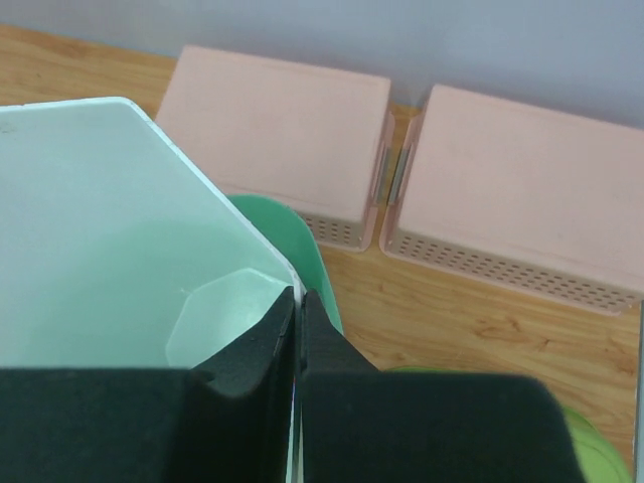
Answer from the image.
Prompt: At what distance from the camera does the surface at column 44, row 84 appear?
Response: 0.63 m, roughly.

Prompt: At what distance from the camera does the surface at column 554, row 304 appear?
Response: 0.51 m, roughly.

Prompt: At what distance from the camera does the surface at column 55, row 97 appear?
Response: 0.62 m, roughly.

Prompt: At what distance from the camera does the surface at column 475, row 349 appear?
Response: 0.50 m, roughly.

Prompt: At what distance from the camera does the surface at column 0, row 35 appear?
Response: 0.66 m, roughly.

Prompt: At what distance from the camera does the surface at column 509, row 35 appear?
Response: 0.45 m, roughly.

